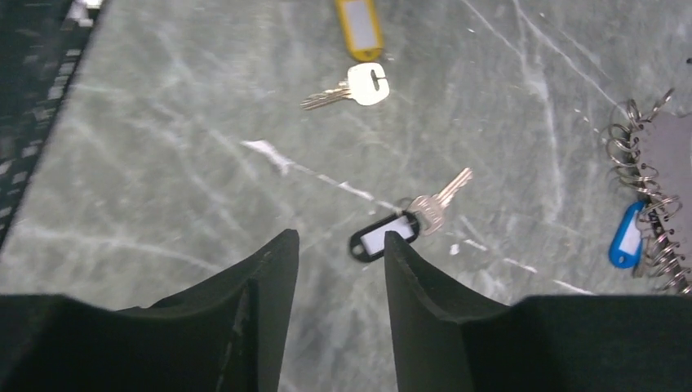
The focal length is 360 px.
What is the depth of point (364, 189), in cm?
22.7
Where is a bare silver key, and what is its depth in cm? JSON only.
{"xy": [357, 89], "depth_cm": 22.2}
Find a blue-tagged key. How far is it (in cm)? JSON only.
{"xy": [626, 247], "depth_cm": 24.5}
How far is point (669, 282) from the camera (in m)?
0.252
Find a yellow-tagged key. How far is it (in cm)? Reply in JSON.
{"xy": [359, 22], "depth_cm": 21.5}
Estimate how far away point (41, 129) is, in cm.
20.5
